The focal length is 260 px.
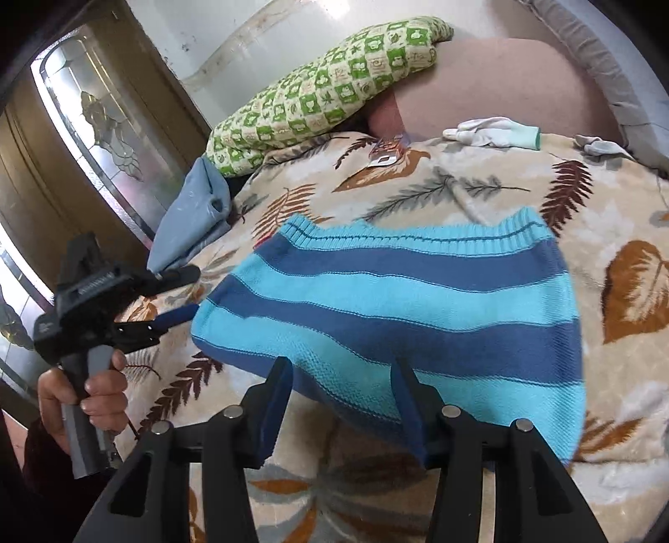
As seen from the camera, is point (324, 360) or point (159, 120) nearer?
point (324, 360)

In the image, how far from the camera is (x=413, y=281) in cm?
18.7

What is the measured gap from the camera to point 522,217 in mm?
161

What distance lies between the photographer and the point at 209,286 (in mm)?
351

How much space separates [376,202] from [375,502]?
0.319 meters

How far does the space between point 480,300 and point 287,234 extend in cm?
20.9

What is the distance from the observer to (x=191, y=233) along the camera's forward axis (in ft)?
1.444

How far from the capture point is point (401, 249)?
0.215 metres

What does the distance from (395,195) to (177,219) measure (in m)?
0.483

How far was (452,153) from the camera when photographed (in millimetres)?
335

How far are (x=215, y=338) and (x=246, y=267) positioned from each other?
0.083 meters

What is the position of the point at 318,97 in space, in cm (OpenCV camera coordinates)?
(-4.0, -37.2, 37.9)

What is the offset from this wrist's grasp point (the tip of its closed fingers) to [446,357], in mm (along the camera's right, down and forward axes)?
(61, 0, 9)

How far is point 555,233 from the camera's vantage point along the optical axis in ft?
0.577

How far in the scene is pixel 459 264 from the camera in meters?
0.180

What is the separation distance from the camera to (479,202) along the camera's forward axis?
240 millimetres

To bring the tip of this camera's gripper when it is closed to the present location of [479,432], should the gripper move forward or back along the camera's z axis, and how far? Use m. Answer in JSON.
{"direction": "back", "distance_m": 0.066}

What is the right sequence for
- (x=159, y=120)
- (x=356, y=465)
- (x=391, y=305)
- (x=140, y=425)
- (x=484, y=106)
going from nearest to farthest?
1. (x=356, y=465)
2. (x=391, y=305)
3. (x=140, y=425)
4. (x=484, y=106)
5. (x=159, y=120)

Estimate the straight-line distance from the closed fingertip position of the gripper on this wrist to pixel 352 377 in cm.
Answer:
2.1

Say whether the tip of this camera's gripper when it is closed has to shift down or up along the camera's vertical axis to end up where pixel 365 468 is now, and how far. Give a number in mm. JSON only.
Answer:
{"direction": "down", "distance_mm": 73}

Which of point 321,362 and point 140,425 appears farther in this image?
point 140,425

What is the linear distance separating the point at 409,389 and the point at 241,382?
173 mm

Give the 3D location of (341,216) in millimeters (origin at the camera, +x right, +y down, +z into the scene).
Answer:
(2, -103, 329)

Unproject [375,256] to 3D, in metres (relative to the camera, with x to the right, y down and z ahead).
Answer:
(0.031, -0.033, 0.222)

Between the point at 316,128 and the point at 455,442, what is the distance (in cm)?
55.3

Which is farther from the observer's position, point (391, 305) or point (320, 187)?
point (320, 187)

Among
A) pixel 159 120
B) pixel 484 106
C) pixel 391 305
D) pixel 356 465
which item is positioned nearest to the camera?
pixel 356 465
